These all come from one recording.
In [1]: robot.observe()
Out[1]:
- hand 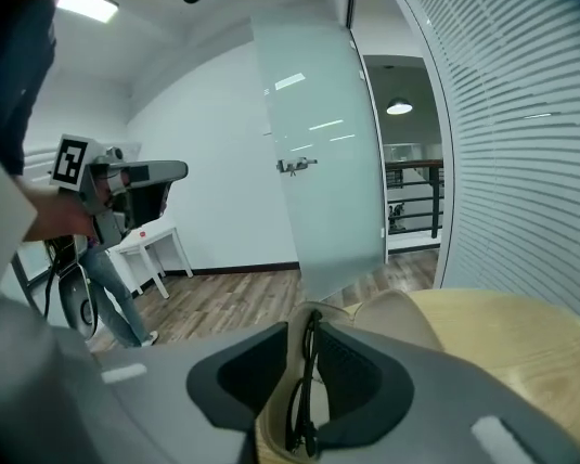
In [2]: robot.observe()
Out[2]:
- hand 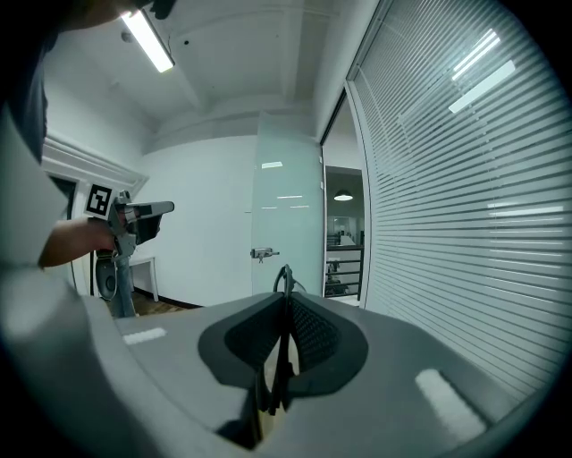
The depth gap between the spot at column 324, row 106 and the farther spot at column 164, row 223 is 0.4 m.
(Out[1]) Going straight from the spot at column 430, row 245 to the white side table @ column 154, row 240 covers 3.2 m.
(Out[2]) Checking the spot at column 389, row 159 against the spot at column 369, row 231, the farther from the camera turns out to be the spot at column 369, row 231.
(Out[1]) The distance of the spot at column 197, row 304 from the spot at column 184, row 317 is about 0.2 m.
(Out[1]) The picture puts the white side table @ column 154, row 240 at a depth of 1.7 m.
